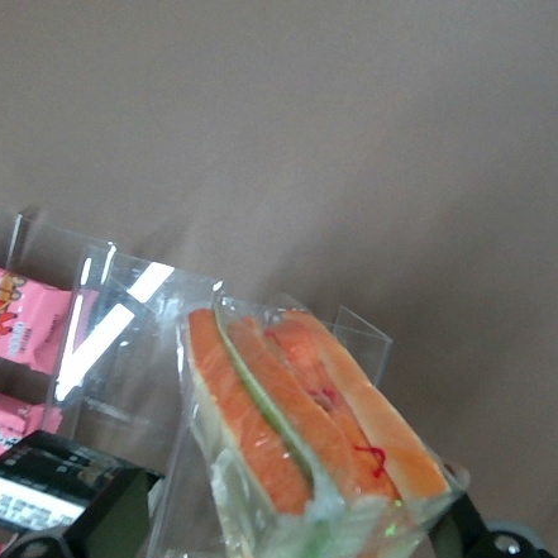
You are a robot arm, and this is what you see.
claw alignment to the sandwich at x=310, y=443 (centimeters): right 0.7, up 2.3
the sandwich at x=310, y=443 distance from viewpoint (centimeters): 12.1
